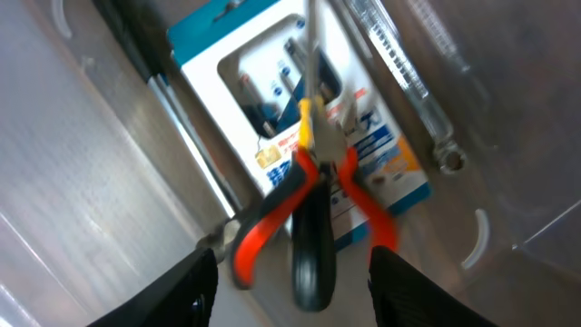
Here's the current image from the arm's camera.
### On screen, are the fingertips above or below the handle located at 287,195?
below

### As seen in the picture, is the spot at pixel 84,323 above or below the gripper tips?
below

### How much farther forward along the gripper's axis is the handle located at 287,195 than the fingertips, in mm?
33 mm

